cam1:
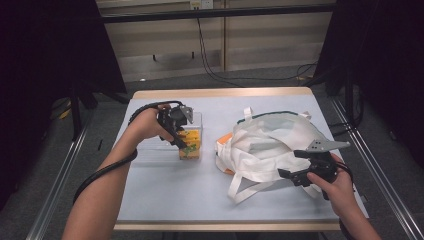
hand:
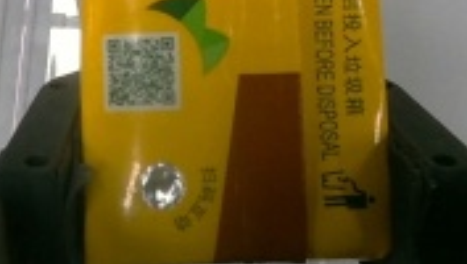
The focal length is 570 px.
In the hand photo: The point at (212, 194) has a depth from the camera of 8 cm.
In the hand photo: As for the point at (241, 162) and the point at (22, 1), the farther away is the point at (22, 1).
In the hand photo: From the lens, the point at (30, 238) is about 7 cm away.
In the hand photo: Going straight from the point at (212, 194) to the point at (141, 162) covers 1 cm.
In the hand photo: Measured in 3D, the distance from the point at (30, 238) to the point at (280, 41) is 4 cm.
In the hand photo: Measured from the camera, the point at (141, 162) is 8 cm away.
